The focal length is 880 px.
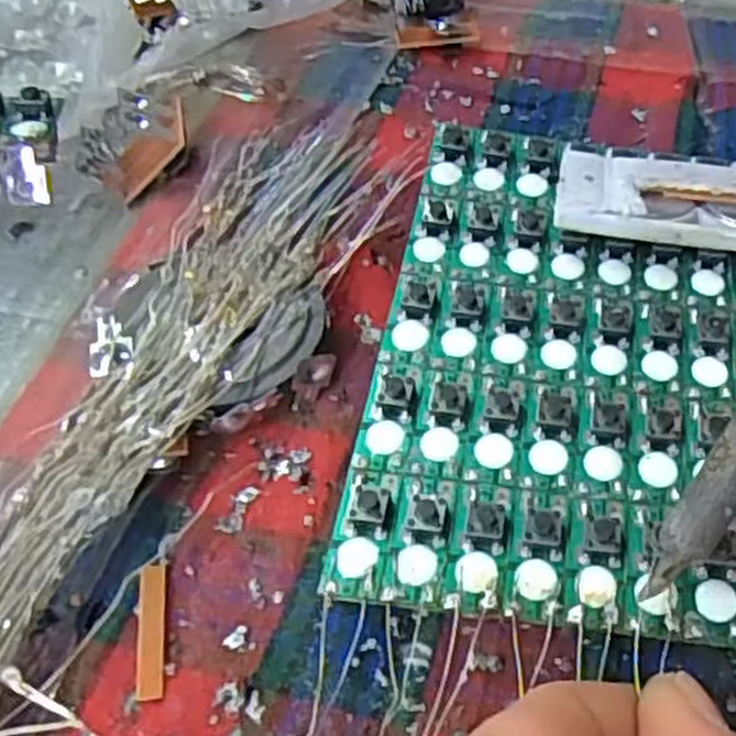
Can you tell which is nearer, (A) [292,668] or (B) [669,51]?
(A) [292,668]

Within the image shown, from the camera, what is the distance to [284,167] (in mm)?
195

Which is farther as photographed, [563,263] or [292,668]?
[563,263]

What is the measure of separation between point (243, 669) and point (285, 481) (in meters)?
0.033

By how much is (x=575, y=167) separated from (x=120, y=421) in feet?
0.329

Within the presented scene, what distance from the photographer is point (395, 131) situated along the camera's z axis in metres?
0.220

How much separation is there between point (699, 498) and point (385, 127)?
0.132m

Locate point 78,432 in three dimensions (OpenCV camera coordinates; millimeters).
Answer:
(-47, 10, 161)

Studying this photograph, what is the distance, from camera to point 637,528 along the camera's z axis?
14.1cm

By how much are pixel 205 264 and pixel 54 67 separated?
0.324ft

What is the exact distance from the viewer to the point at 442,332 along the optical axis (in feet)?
0.548

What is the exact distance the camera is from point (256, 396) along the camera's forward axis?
0.168 meters

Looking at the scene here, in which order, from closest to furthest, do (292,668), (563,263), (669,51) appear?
1. (292,668)
2. (563,263)
3. (669,51)

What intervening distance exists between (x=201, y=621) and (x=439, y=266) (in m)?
0.077

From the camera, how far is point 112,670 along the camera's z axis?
151 millimetres

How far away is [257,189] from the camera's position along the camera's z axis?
0.191 meters

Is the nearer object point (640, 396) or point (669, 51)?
point (640, 396)

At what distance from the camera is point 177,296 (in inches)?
6.97

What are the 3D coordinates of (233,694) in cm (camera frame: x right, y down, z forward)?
(-2.0, 5.1, 14.8)

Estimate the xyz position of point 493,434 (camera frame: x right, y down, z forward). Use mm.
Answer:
(23, 11, 153)

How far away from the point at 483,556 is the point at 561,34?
163 millimetres

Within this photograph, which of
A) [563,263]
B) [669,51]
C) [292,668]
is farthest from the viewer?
[669,51]

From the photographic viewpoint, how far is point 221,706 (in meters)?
0.147
